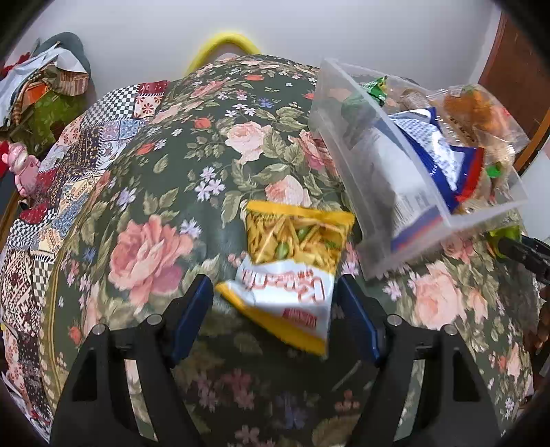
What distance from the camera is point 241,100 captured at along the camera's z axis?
0.21 meters

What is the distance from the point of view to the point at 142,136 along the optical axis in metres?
0.21

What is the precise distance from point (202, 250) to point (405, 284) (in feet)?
0.45

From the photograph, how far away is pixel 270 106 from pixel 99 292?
0.24 metres

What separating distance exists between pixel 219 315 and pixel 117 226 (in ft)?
0.32

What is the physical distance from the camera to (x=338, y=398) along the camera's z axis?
0.09 m

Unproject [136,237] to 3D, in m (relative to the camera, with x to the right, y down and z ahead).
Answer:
(-0.096, 0.010, 0.123)

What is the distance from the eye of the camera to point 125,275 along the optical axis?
110 mm

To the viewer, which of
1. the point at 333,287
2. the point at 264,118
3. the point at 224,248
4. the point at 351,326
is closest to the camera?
the point at 351,326

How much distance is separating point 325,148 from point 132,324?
208mm

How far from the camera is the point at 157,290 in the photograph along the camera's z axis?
113 millimetres

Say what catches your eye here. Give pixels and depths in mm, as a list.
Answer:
- yellow chip bag (292, 261): 113 mm
- floral tablecloth (165, 193): 141 mm

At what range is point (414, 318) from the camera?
0.11 m

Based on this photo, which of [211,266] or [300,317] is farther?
[211,266]

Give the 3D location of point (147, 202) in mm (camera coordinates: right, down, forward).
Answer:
(-95, -15, 136)

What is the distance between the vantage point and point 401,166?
0.09 metres

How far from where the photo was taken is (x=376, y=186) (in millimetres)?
111

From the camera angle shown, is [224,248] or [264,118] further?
[264,118]
